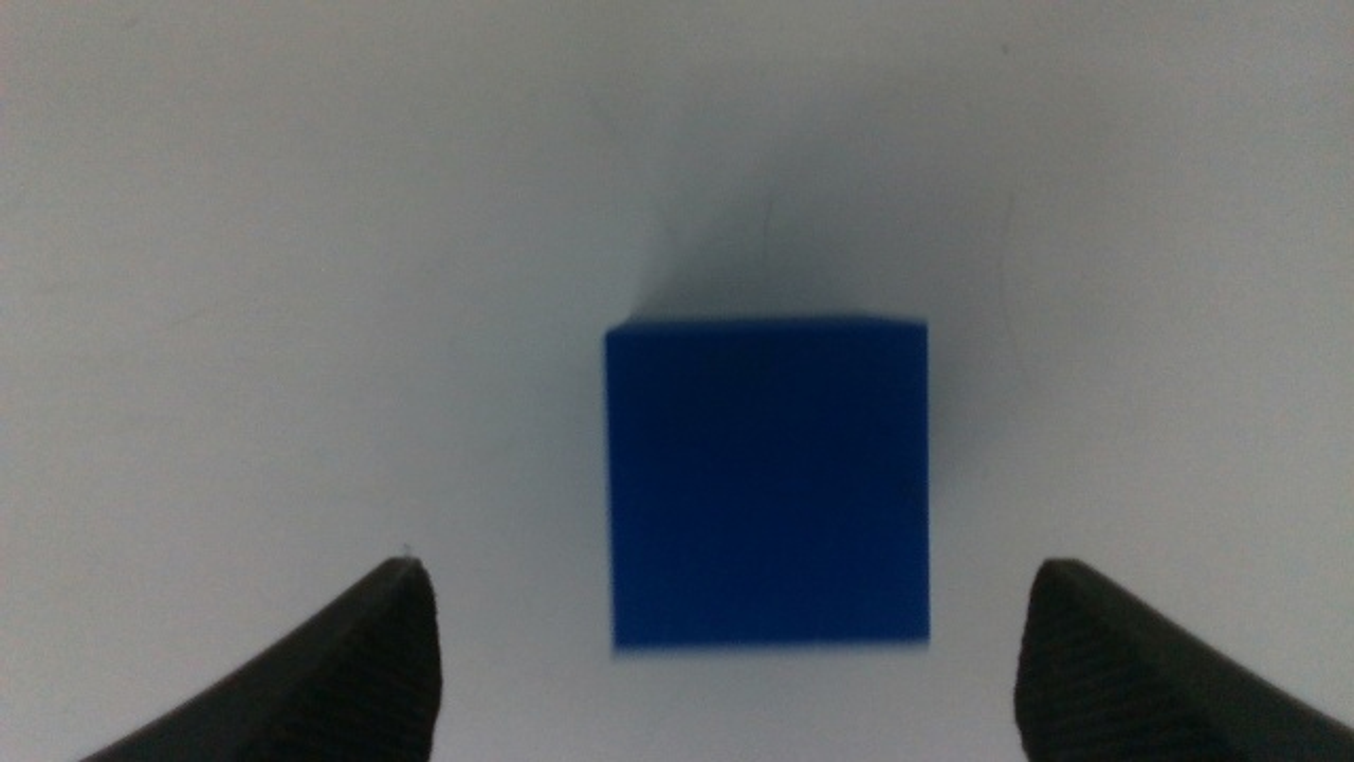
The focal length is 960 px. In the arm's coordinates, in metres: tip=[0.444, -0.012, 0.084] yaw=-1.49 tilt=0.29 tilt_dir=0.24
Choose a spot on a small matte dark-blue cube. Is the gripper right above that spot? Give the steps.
Small matte dark-blue cube: pixel (764, 409)
Going straight down, the gripper lands at: (729, 574)
Error right in the image: about 0.005 m
Error up in the image: about 0.025 m
Image right, in the arm's axes = (cos(yaw), sin(yaw)) = (cos(-1.49), sin(-1.49)) = (0.081, -0.997)
Image up, in the arm's axes = (-sin(yaw), cos(yaw)) = (0.997, 0.081)
Move = error right * image right + error up * image up = 0.005 * (0.081, -0.997) + 0.025 * (0.997, 0.081) = (0.025, -0.003) m
Goal = tip + move = (0.444, -0.012) + (0.025, -0.003) = (0.469, -0.015) m
Length of the move = sqrt(0.025^2 + (-0.003)^2) = 0.025 m
Lined up (within 0.02 m)? 0.025 >= 0.02, so no
